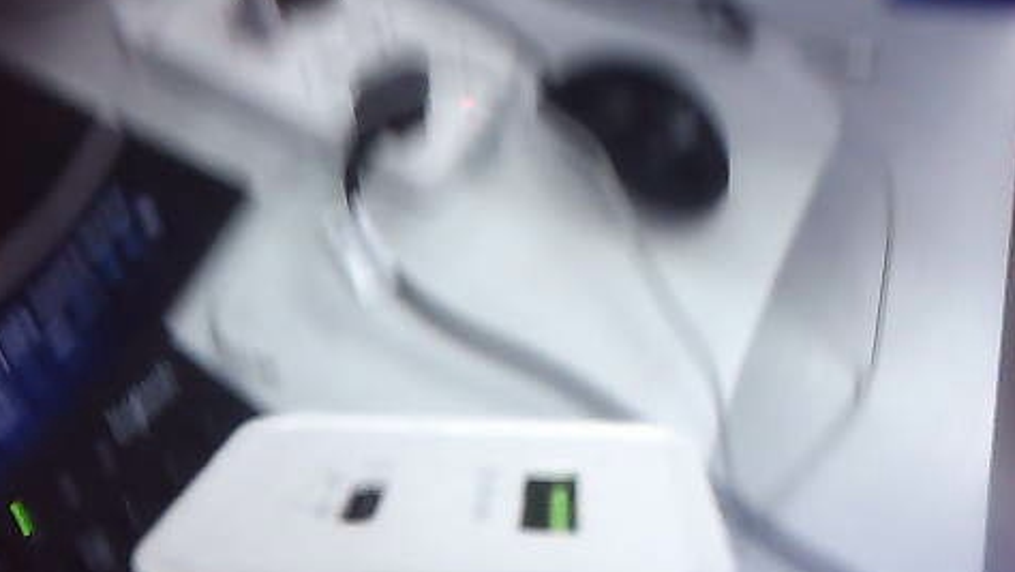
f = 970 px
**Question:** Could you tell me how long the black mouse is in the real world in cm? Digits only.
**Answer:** 9.9

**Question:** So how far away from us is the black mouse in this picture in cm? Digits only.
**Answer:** 46.4

